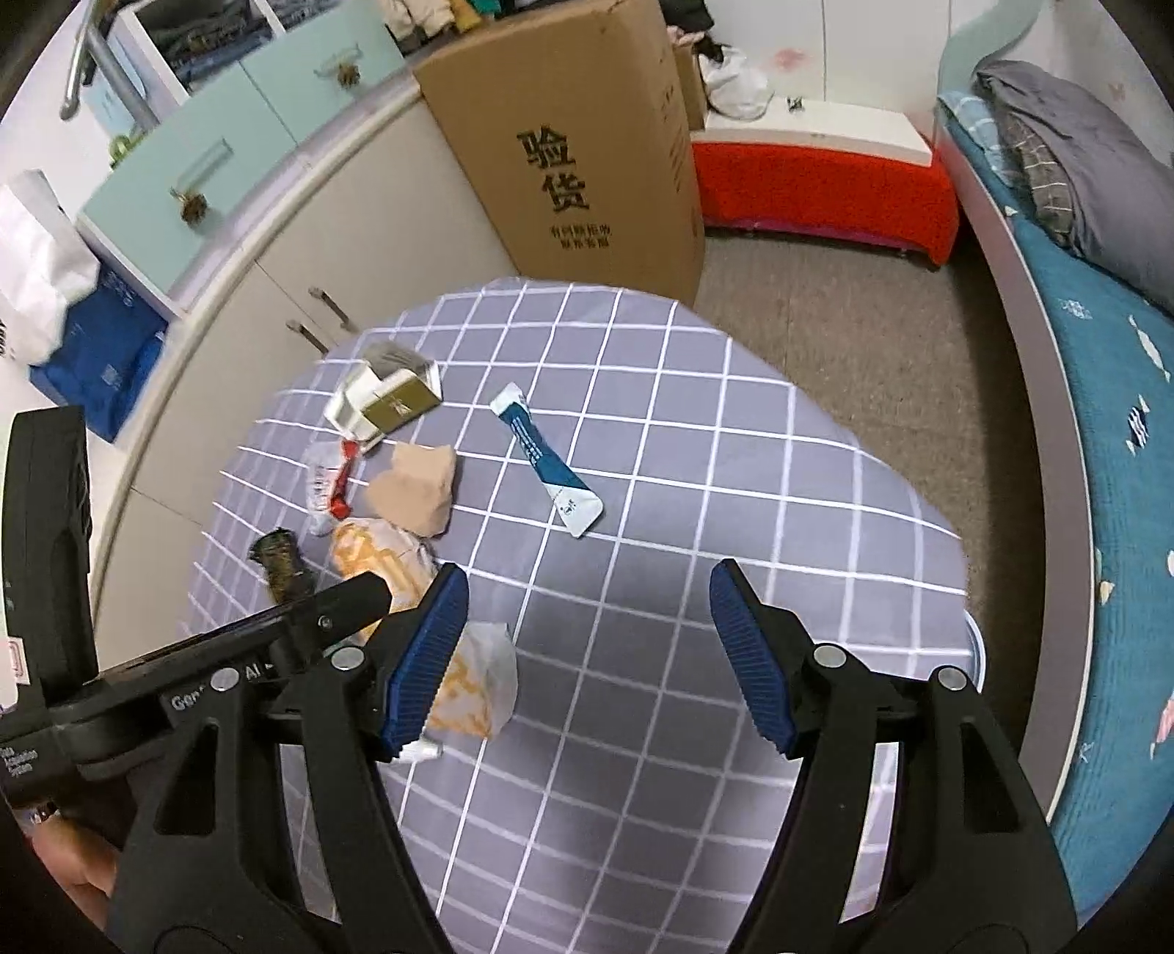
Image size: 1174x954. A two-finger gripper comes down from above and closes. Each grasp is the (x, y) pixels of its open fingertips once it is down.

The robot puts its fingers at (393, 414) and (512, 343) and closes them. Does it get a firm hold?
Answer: No

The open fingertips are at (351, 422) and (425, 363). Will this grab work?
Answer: No

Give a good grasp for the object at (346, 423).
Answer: [[340, 443], [420, 343]]

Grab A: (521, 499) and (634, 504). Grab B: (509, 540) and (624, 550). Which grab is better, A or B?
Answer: A

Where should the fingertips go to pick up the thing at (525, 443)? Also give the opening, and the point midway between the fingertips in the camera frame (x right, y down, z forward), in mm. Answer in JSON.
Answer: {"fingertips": [[508, 484], [585, 438]], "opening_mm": 49, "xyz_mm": [-24, 5, 247]}

